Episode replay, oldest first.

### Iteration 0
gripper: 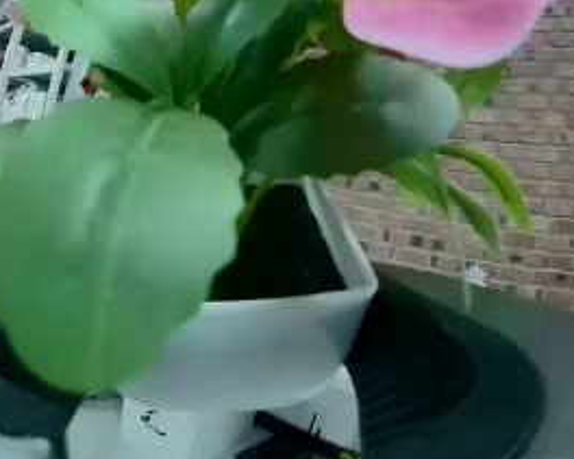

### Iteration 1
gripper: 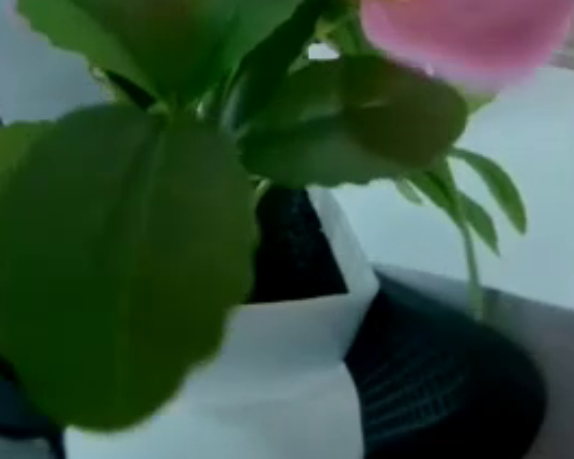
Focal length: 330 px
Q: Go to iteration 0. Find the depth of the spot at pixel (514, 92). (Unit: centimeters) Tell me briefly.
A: Approximately 106.7 cm.
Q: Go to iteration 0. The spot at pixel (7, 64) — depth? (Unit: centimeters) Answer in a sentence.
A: Its depth is about 156.4 cm.
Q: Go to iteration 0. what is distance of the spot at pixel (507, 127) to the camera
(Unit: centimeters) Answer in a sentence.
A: It's 109.8 cm away.
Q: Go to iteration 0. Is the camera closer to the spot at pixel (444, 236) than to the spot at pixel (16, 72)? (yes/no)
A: Yes.
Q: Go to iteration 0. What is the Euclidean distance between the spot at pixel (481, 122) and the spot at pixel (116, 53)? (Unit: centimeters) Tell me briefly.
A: Roughly 135.9 cm.
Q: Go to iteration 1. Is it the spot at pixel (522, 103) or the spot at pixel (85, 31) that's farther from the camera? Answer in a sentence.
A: The spot at pixel (522, 103) sits farther back.
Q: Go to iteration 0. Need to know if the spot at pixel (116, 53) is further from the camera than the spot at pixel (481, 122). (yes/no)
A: No.
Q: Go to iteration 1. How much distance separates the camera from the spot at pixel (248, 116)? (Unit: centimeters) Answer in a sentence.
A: That's 6.5 cm.
